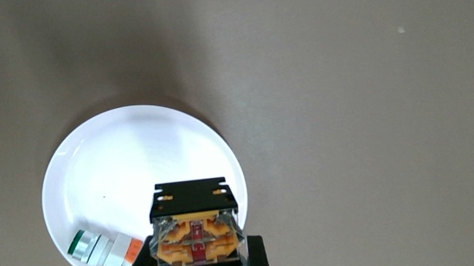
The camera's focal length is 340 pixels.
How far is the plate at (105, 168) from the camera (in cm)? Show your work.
Actual size: about 18.0 cm
Edge pixels: (44, 216), (230, 148)
Size in pixels = sqrt((230 - 44)^2 + (216 - 148)^2) = 198 px
Distance from the camera = focal length * actual size / size in pixels = 340 * 18.0 / 198 = 30.9 cm
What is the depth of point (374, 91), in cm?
32.1
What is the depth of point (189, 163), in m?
0.314
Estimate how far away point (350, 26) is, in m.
0.306
